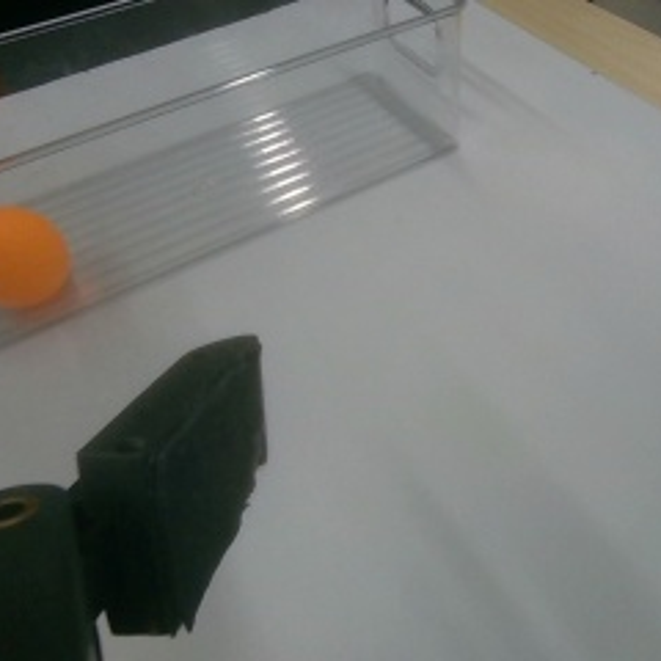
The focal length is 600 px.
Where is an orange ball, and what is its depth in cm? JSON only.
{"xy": [9, 257], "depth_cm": 23.1}
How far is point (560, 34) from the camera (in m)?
0.416
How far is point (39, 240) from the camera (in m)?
0.236
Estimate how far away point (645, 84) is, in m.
0.377
